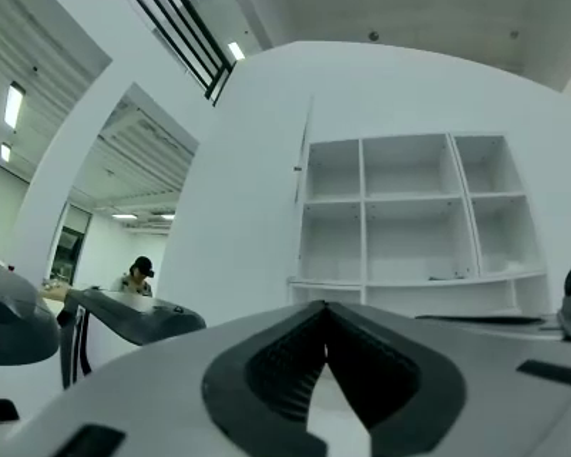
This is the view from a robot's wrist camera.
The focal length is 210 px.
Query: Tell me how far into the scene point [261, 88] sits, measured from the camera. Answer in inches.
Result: 68.7in
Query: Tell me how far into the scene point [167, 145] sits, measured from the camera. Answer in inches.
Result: 90.7in
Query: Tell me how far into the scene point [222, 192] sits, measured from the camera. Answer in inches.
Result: 58.7in
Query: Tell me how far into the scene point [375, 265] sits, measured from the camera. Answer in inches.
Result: 36.7in
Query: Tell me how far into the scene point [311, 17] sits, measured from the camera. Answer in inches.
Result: 128.9in
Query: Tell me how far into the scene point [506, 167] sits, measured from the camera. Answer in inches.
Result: 24.5in
